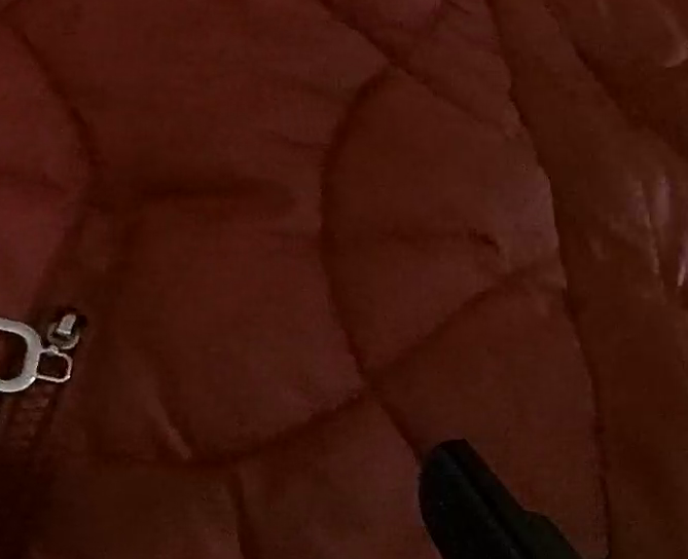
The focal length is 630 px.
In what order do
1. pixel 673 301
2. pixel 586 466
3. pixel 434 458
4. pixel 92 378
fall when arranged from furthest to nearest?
pixel 673 301
pixel 586 466
pixel 92 378
pixel 434 458

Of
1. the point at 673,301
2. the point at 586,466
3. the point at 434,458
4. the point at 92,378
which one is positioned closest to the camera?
the point at 434,458

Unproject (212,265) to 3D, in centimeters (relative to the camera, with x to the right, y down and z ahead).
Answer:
(-3.1, -0.3, 14.6)

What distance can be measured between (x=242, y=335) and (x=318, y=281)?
0.078 feet

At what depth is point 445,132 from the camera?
18.8cm

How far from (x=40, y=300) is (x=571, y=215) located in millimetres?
163

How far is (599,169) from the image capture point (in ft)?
0.700

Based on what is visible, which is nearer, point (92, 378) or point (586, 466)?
point (92, 378)

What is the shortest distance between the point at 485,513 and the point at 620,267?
0.131 m

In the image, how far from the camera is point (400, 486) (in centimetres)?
13.8

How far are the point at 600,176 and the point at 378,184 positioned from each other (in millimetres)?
94

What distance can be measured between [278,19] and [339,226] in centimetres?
6.7

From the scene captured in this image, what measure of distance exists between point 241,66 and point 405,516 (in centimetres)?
12.3

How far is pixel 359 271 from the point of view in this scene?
0.158 m

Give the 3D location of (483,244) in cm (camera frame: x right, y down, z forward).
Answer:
(4.0, -1.0, 17.7)

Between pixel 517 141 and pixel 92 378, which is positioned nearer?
pixel 92 378

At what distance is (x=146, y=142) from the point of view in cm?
15.3

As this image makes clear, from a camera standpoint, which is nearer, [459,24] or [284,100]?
[284,100]

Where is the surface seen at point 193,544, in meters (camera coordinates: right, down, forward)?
(-0.028, 0.054, 0.119)

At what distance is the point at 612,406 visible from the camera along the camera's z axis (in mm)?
176

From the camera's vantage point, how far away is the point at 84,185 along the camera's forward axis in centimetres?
14.8

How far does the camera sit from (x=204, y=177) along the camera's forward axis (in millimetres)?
154

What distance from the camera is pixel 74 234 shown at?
0.471 ft
